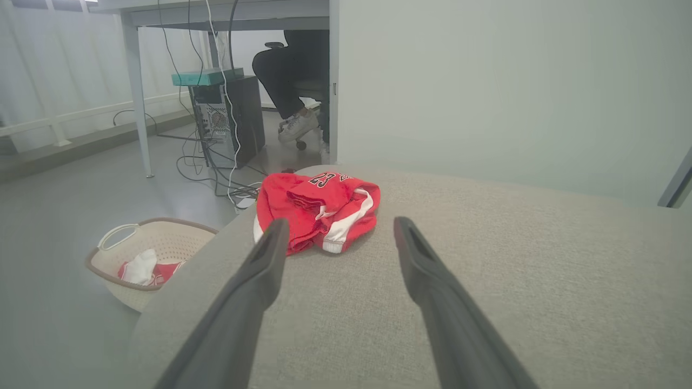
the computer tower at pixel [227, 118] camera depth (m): 1.36
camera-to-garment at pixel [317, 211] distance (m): 0.34
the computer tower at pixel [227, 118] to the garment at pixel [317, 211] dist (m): 1.25
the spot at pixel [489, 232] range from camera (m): 0.36
